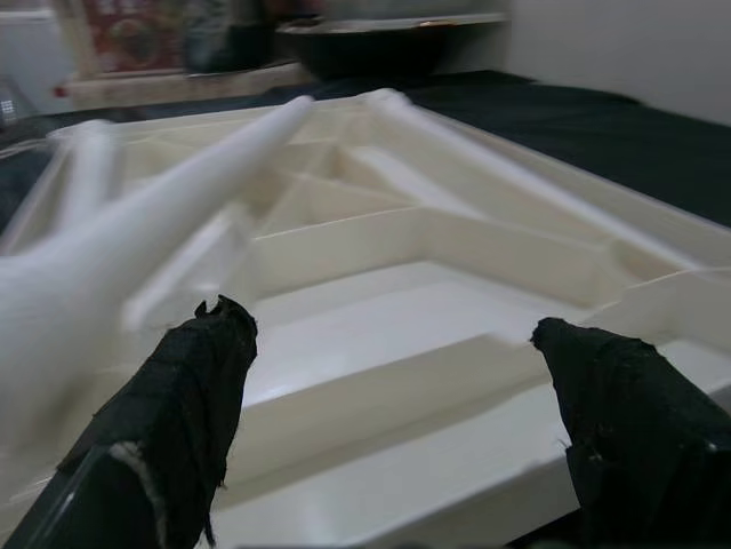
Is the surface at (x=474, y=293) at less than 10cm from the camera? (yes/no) No.
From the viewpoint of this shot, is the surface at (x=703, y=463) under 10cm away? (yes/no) Yes.
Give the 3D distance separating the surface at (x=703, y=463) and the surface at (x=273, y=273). Close to 21.0cm.
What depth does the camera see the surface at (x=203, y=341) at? About 7.9cm.
